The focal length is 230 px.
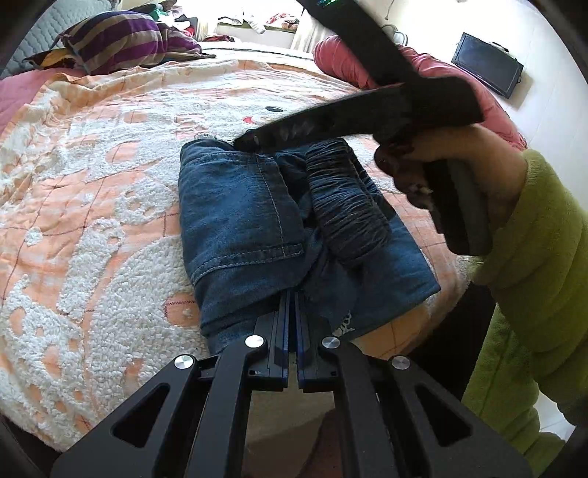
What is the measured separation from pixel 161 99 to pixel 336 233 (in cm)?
42.4

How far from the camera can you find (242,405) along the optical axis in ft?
0.168

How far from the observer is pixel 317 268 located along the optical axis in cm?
12.3

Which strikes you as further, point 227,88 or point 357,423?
point 227,88

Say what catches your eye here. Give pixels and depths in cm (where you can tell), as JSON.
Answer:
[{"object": "striped pillow", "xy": [125, 40]}, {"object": "red cushion", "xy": [423, 70], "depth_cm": 50.0}, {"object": "black screen", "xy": [487, 64]}, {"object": "green sleeve", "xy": [533, 257]}]

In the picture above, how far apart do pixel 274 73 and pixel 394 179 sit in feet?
2.128

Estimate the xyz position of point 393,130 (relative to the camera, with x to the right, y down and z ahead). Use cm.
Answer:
(4.7, -5.1, 8.7)

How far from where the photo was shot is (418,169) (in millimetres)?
118

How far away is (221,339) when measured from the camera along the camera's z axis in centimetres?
9.4

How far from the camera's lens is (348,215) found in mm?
129

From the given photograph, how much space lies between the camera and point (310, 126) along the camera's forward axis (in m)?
0.096

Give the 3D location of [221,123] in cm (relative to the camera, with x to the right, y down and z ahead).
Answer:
(-10.1, -17.0, 28.1)

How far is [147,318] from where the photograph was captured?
107 mm

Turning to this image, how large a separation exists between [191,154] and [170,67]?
46.9 centimetres

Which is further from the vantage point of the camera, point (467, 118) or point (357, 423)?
point (467, 118)

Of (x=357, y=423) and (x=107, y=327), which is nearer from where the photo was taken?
(x=357, y=423)

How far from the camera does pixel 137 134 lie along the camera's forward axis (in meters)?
0.232

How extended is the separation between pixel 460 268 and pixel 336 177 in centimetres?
20.7
